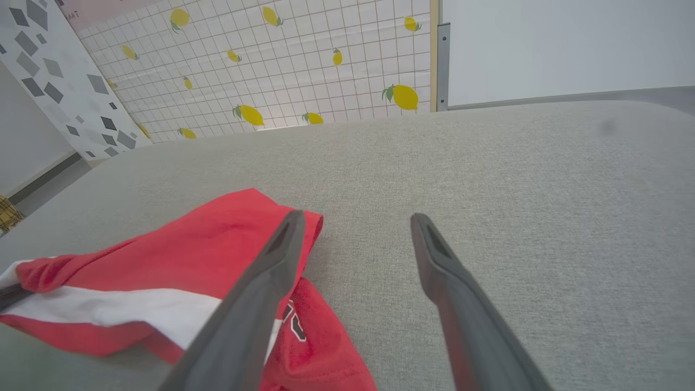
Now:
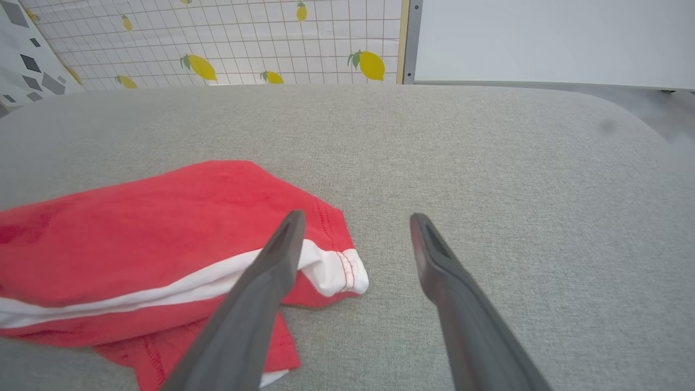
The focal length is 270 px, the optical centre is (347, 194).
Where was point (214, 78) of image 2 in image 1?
[262, 123]
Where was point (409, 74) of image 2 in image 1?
[442, 100]
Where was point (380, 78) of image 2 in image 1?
[414, 108]
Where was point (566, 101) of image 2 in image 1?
[615, 111]
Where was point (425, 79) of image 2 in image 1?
[459, 103]
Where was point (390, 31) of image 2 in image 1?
[421, 63]
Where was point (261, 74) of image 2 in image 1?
[303, 115]
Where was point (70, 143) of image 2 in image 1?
[152, 188]
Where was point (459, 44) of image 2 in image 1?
[491, 67]
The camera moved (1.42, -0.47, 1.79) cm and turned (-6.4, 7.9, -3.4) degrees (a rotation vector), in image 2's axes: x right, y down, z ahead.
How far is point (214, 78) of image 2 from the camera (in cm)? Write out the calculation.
In image 1: (262, 123)
Lens distortion: small
With the camera's turn undone = (262, 123) rotated by (6.4, -7.9, 3.4) degrees = (220, 78)
Parallax in x = 220 − 214 = 6 px, too small to triangulate
Estimated depth ≈ 94.2 cm
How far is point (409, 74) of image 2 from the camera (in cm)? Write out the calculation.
In image 1: (442, 100)
Lens distortion: small
With the camera's turn undone = (442, 100) rotated by (6.4, -7.9, 3.4) degrees = (411, 74)
Parallax in x = 411 − 409 = 2 px, too small to triangulate
Estimated depth ≈ 90.9 cm
